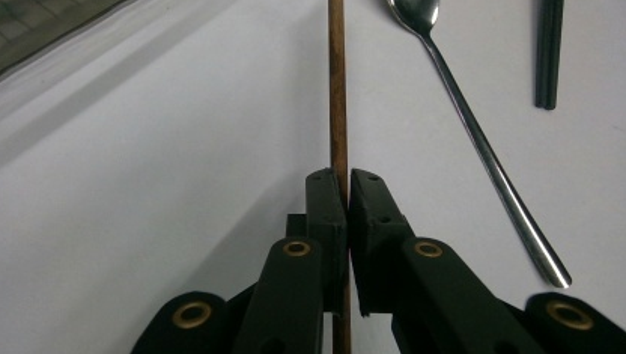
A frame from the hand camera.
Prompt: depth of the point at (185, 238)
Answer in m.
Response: The depth is 0.120 m.

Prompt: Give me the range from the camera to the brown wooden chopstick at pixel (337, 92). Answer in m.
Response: Maybe 0.107 m.

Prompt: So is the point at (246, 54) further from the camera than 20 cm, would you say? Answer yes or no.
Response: no

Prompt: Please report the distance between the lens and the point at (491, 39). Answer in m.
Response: Roughly 0.181 m.

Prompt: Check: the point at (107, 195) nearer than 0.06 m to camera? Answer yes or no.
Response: no

